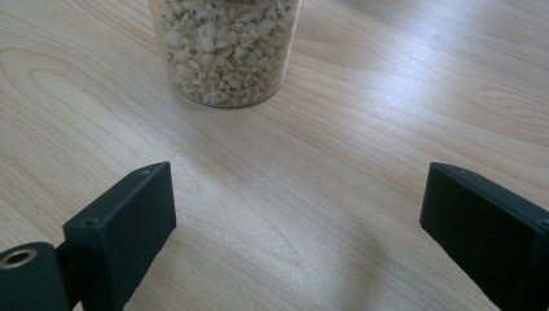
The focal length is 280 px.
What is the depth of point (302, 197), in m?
0.122
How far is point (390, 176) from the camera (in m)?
0.134
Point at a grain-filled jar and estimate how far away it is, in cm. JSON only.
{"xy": [225, 38], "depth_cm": 11.1}
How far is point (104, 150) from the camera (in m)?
0.121
